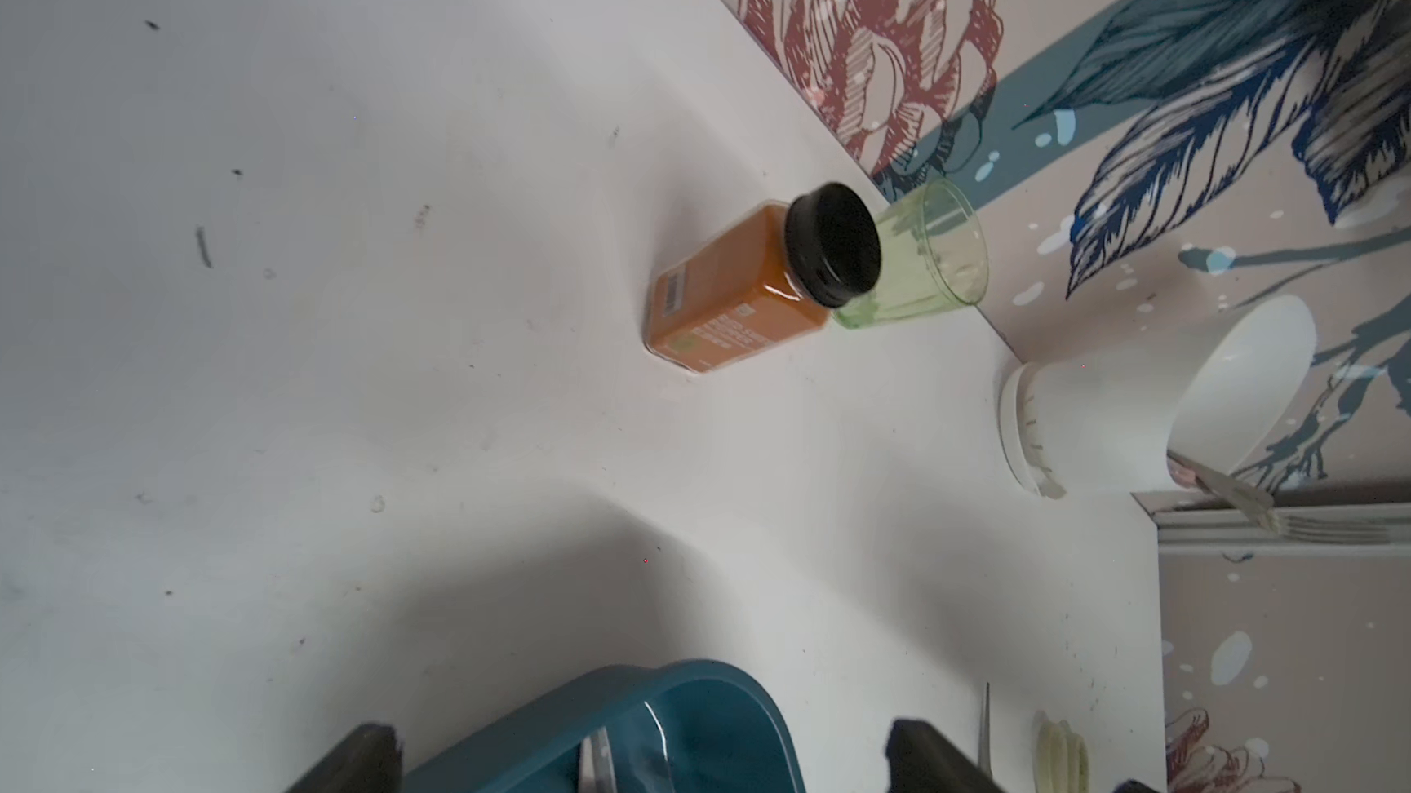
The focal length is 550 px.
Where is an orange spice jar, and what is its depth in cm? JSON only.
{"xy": [760, 288], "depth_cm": 21.8}
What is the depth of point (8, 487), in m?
0.15
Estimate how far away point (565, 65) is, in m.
0.28
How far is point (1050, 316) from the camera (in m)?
0.56
